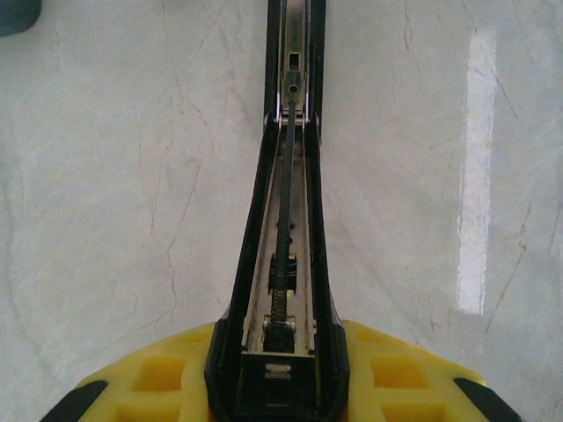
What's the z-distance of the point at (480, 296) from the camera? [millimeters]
about 196 mm
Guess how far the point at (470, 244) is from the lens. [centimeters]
about 19.8 cm
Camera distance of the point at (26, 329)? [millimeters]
about 232 mm
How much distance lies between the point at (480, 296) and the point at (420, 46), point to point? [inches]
about 6.0 in
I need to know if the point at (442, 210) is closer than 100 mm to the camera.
no
